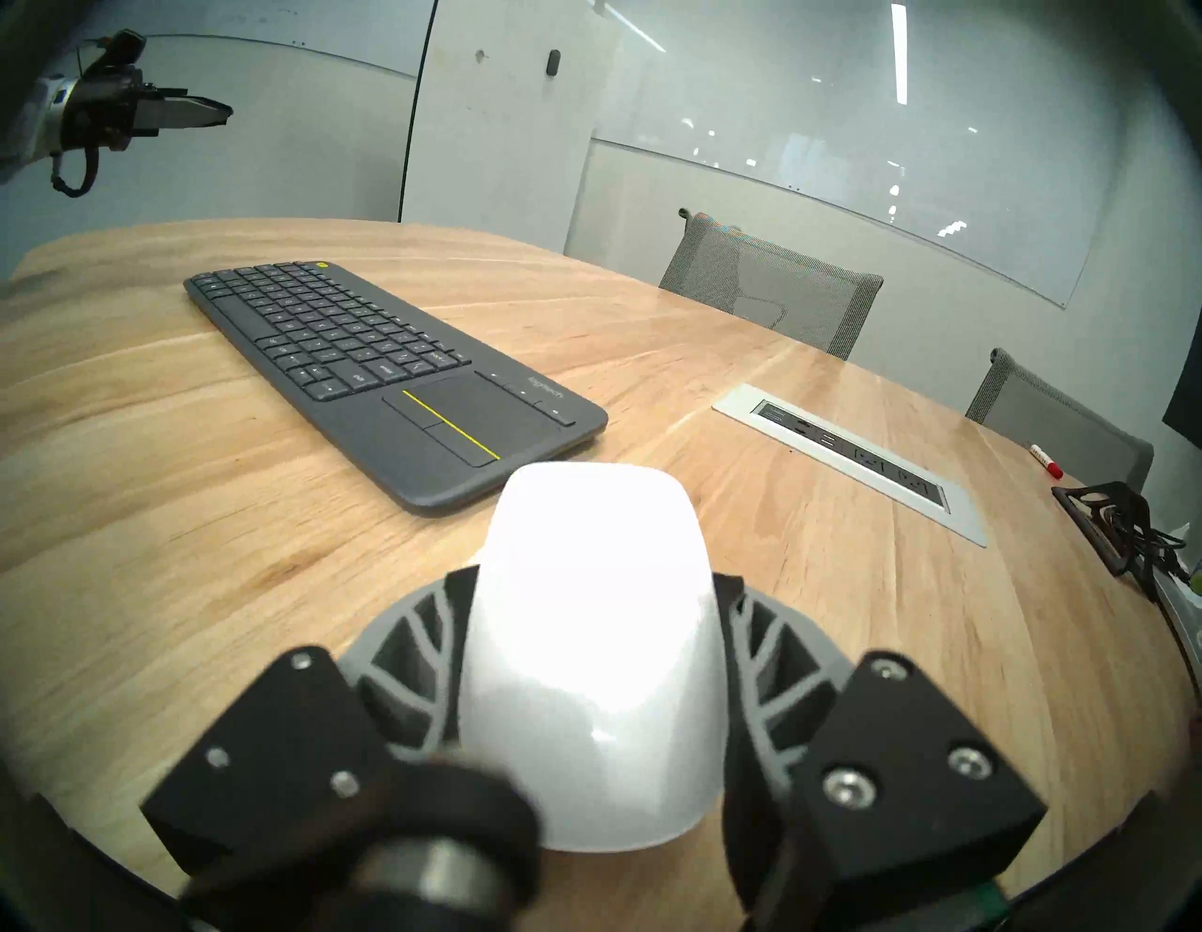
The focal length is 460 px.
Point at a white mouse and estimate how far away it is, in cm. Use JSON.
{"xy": [594, 668], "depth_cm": 8.2}
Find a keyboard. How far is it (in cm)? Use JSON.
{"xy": [427, 409], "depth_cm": 23.5}
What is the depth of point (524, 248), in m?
0.96
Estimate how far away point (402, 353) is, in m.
0.28
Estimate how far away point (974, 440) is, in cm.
63.1
